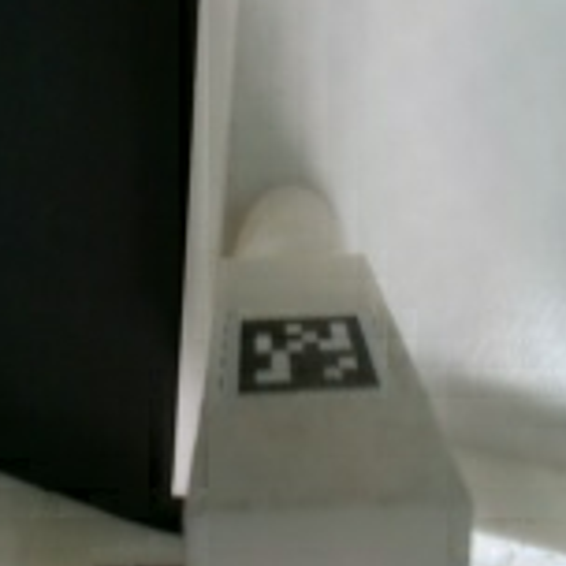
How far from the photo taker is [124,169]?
15.7cm

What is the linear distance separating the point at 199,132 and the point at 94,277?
0.052 m

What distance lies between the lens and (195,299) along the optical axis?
0.450ft

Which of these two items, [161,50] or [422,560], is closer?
[422,560]

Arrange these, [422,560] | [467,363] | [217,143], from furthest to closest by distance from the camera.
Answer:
[467,363] → [217,143] → [422,560]

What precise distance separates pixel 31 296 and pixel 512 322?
0.134 m

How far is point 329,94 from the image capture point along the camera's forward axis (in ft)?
0.499

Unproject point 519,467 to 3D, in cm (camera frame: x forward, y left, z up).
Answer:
(17.1, -6.8, -3.0)

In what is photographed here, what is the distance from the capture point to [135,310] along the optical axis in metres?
0.165

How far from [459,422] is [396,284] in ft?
0.100

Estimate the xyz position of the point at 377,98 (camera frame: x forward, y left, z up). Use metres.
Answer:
(0.152, -0.024, 0.027)

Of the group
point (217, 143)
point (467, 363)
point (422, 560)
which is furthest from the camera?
point (467, 363)

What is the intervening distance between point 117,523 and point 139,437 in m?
0.018

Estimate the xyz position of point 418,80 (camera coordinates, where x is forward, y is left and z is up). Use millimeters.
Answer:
(151, -35, 29)

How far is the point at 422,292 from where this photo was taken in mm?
162

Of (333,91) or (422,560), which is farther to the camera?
(333,91)

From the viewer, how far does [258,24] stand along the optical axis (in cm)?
14.9

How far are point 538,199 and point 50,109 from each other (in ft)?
0.423

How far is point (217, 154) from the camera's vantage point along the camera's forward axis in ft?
0.467

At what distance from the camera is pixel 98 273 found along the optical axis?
163 millimetres

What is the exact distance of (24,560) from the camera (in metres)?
0.162

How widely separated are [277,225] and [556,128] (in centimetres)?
7.3

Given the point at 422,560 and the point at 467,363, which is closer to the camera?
the point at 422,560
